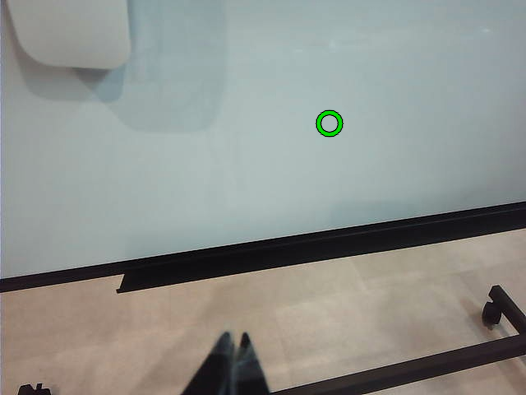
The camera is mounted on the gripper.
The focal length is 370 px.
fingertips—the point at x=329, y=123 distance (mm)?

253 mm.

